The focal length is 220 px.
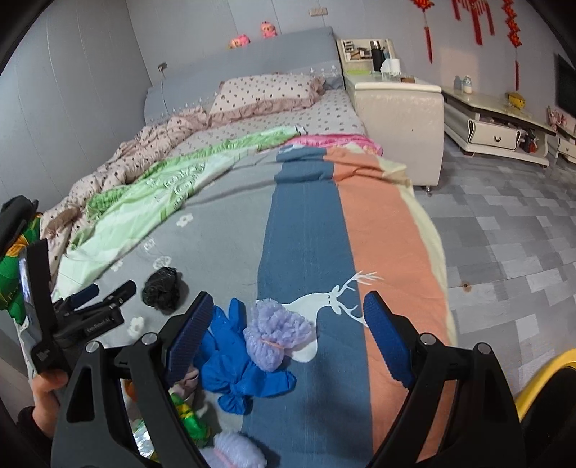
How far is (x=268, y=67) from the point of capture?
4.535 feet

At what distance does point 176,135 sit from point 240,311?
1473 mm

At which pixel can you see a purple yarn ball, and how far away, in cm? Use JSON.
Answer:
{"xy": [277, 334], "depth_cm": 19.3}

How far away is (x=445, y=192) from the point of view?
3.466 ft

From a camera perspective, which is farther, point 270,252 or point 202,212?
point 202,212

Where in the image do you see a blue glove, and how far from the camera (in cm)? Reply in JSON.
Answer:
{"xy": [234, 374], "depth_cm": 18.8}

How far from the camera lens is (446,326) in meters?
0.189

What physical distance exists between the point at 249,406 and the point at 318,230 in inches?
10.03

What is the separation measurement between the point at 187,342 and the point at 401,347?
3.62 inches

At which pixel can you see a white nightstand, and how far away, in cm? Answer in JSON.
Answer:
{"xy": [400, 107], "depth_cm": 80.7}

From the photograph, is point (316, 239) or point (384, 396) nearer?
point (384, 396)

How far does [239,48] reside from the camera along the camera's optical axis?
4.582 ft

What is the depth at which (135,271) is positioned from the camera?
1.285ft

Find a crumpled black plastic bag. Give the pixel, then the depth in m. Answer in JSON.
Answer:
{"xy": [162, 288], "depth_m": 0.287}

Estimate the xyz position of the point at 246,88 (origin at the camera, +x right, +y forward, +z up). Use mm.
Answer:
(-300, 1287, 1019)

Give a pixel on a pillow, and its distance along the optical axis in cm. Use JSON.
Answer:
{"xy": [266, 94], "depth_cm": 121.9}

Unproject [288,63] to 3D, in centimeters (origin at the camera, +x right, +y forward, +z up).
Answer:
(-0.6, 134.4, 132.6)

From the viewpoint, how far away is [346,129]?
75.3 cm

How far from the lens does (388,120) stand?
0.860 meters

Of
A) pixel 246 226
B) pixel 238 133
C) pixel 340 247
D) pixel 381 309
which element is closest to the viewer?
pixel 381 309

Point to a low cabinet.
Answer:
(496, 126)

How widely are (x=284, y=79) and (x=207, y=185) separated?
3.724 feet

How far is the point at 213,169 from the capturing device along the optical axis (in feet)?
1.958
